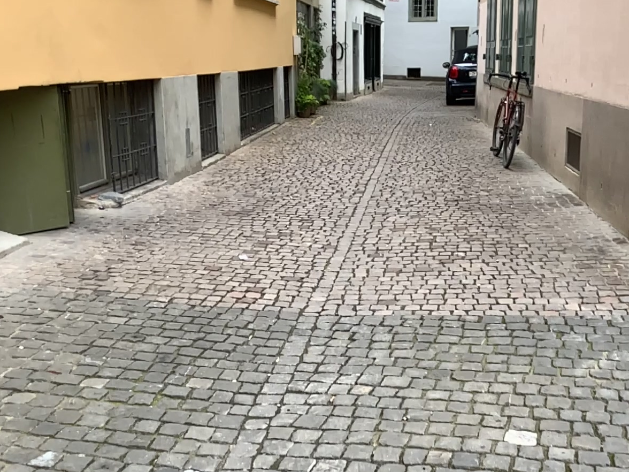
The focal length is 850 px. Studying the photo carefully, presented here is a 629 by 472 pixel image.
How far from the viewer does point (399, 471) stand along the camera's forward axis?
2.84 m

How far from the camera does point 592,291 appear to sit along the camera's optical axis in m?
4.72

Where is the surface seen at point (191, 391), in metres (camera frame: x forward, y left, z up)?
(3.55, 0.51, -0.65)

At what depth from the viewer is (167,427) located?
3.22 metres

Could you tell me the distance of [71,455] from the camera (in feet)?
9.75

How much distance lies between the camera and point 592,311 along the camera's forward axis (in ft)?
14.4

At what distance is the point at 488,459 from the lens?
2885 mm

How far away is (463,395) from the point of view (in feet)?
11.3

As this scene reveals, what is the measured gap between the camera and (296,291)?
16.4 ft

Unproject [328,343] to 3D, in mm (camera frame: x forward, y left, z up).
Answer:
(4133, -66, -523)

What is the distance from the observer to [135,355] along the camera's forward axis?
3940 mm
